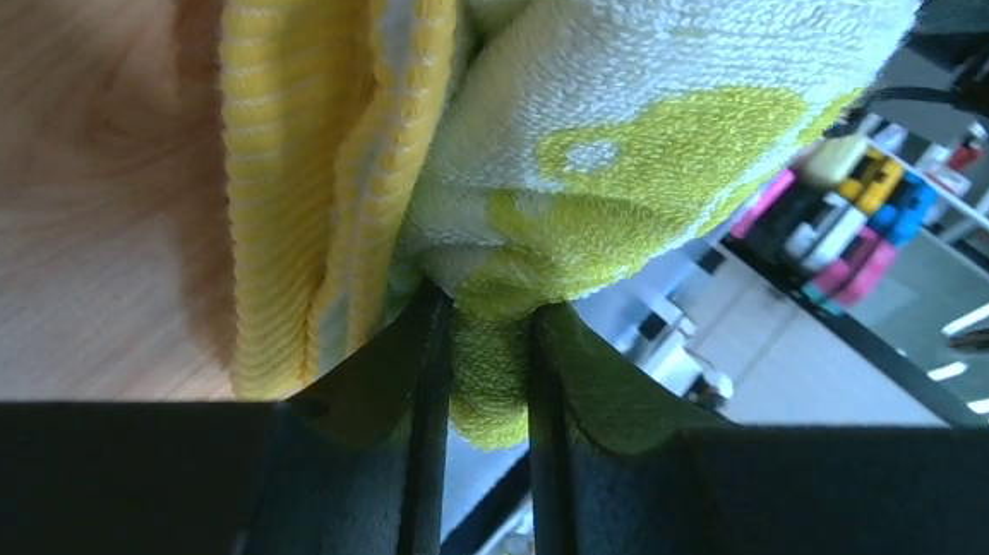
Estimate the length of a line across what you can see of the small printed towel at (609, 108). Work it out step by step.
Real size: about 7.6 cm
Endpoints: (227, 108), (840, 108)
Size in the image = 840 - 227 = 613 px
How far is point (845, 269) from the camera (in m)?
3.73
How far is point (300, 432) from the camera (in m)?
0.04
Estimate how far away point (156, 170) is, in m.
0.09
